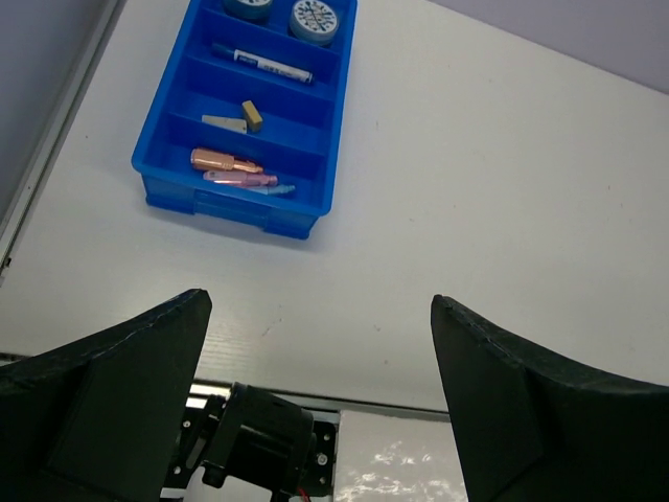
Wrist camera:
Operator: Distance between the surface at column 283, row 291 and the surface at column 133, row 412 please
Robot: 0.378 m.
Operator: Tell which is farther away: the surface at column 489, row 105 or the surface at column 178, row 78.
Robot: The surface at column 489, row 105.
Operator: Tell me: the surface at column 515, row 206 or the surface at column 283, row 291, which is nearer the camera?
Robot: The surface at column 283, row 291.
Operator: What depth does the camera see the surface at column 27, row 259 at?
Robot: 0.406 m.
Operator: How distant is the surface at column 509, row 50 from the surface at column 489, row 105?
Robot: 0.159 m.
